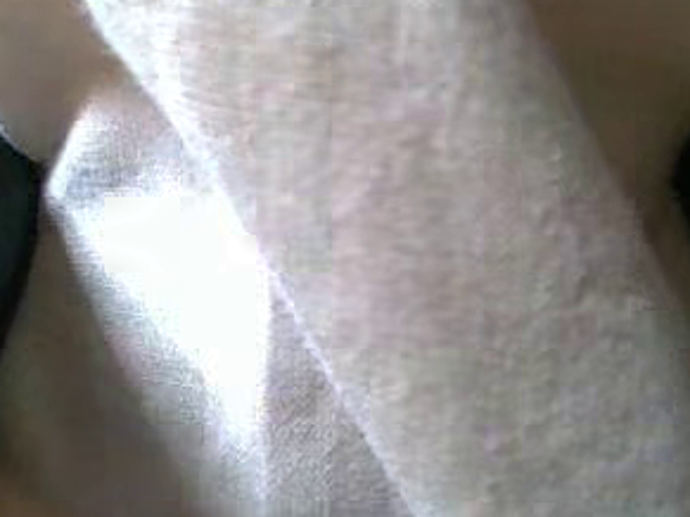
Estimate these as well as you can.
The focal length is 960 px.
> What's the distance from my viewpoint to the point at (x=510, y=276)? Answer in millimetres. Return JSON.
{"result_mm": 58}
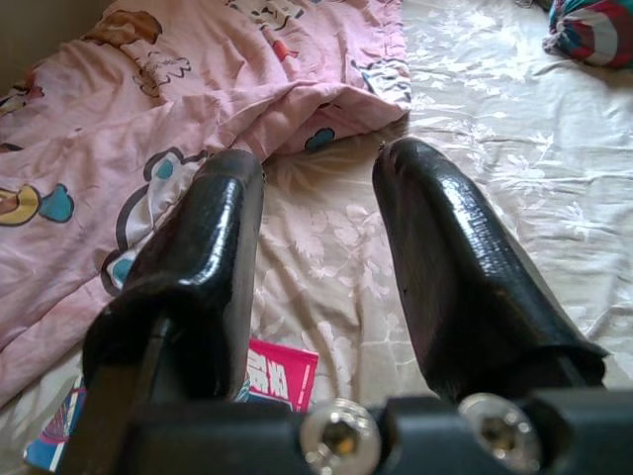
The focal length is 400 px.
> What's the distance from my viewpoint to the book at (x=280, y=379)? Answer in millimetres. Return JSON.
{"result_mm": 375}
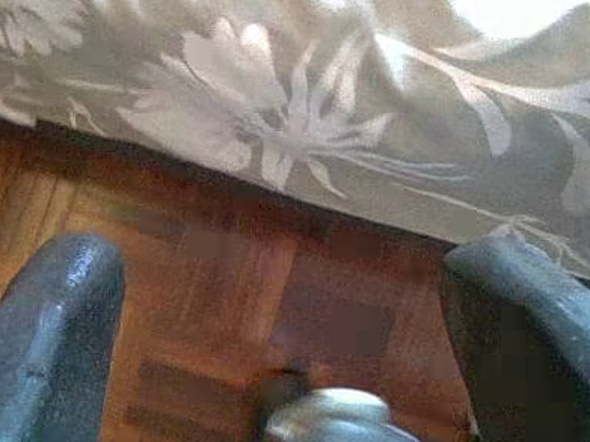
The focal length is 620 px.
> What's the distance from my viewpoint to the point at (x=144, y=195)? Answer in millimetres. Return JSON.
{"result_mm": 674}
